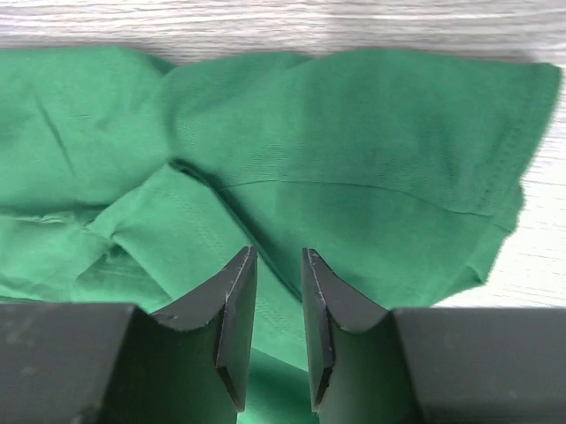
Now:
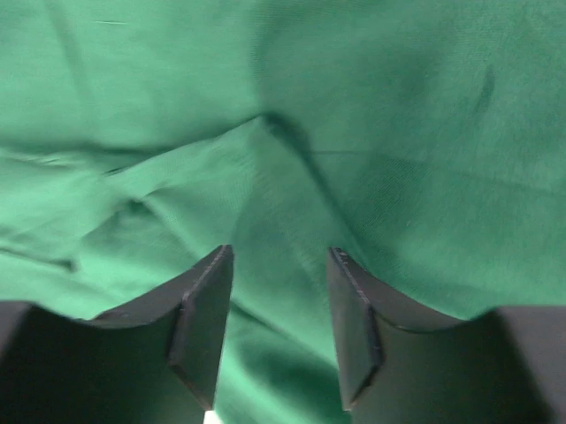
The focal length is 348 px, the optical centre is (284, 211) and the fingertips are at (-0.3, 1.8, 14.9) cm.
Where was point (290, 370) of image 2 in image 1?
[259, 377]
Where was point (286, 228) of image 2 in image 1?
[212, 245]
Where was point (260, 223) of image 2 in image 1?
[193, 244]
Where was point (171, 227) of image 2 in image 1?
[135, 258]
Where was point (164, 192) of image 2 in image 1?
[123, 230]
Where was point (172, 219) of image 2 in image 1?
[134, 251]
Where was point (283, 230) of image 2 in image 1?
[211, 248]
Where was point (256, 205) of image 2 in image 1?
[188, 230]
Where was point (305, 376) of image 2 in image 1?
[269, 383]
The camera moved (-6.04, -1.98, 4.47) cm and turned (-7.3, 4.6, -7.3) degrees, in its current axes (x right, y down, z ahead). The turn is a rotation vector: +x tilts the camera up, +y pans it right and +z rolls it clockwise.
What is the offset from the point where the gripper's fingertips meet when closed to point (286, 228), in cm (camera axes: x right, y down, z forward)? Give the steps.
Same point in image 1: (212, 245)
Lens distortion: small
With the camera's turn undone = (212, 245) rotated by (7.3, -4.6, 7.3) degrees = (182, 189)
Shift in x = 182 - 286 = -104 px
Pixels from centre = 182 - 284 = -102 px
Depth = (focal length · move right - pixels from centre · move ahead) / shift = (348 · (-6.04) - (-102) · 4.47) / (-104) = (-2101.92 - (-455.94)) / (-104) = -1645.98 / (-104) = 15.8 cm
Right of the camera = (x - centre x) · depth / focal length = (286 - 284) · 15.8 / 348 = 0.1 cm
Down from the camera = (y - centre y) · depth / focal length = (228 - 211) · 15.8 / 348 = 0.8 cm
Offset = (right, down, depth) - fingertips = (0.1, 0.8, 15.8) - (-0.3, 1.8, 14.9) = (0.4, -1.0, 0.9) cm
Between the fingers? maybe
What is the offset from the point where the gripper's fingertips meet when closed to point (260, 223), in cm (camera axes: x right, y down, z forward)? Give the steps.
Same point in image 1: (193, 244)
Lens distortion: small
With the camera's turn undone = (193, 244) rotated by (7.3, -4.6, 7.3) degrees = (162, 186)
Shift in x = 162 - 260 = -98 px
Pixels from centre = 162 - 284 = -122 px
Depth = (focal length · move right - pixels from centre · move ahead) / shift = (348 · (-6.04) - (-122) · 4.47) / (-98) = (-2101.92 - (-545.34)) / (-98) = -1556.58 / (-98) = 15.9 cm
Right of the camera = (x - centre x) · depth / focal length = (260 - 284) · 15.9 / 348 = -1.1 cm
Down from the camera = (y - centre y) · depth / focal length = (223 - 211) · 15.9 / 348 = 0.5 cm
Offset = (right, down, depth) - fingertips = (-1.1, 0.5, 15.9) - (-0.3, 1.8, 14.9) = (-0.8, -1.3, 1.0) cm
Between the fingers? no
